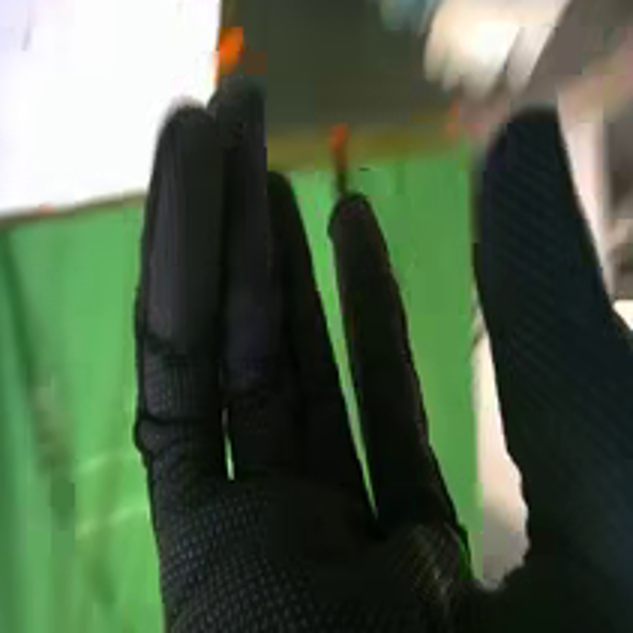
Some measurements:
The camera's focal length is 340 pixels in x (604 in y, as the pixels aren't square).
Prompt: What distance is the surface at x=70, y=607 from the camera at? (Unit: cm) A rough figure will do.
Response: I'd say 113 centimeters.

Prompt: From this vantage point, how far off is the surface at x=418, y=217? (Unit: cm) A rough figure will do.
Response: It's roughly 152 centimeters from the lens.

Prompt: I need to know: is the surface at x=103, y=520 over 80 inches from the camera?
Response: no

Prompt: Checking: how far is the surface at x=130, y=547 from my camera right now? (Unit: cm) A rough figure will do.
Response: The camera is 121 centimeters from the surface at x=130, y=547.

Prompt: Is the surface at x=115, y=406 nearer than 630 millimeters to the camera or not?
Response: no

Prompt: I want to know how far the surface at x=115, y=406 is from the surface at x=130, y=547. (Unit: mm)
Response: About 292 millimeters, straight-line.

